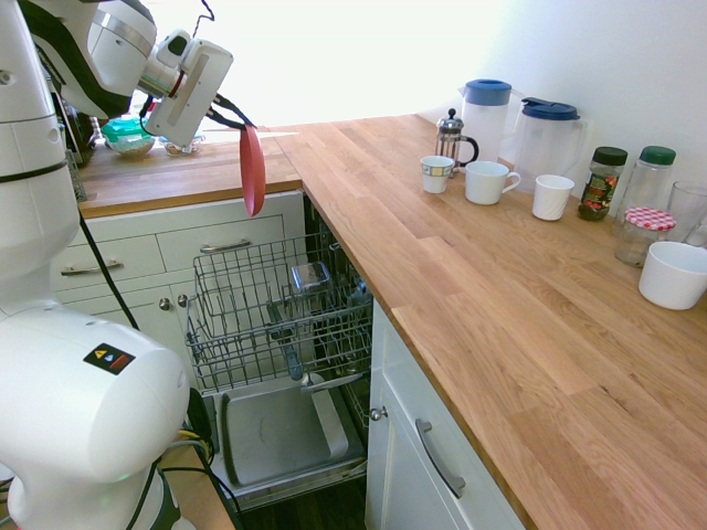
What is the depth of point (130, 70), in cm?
62.9
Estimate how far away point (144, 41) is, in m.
0.631
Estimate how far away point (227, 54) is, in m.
0.775
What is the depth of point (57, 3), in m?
0.438
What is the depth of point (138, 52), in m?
0.630
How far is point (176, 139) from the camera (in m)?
0.811
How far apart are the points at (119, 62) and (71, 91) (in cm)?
7.8
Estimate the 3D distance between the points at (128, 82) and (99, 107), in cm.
5.8
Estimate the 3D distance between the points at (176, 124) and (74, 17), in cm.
34.2
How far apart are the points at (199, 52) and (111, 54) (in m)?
0.185
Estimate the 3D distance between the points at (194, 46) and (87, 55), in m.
0.258
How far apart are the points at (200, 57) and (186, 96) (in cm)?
7.3
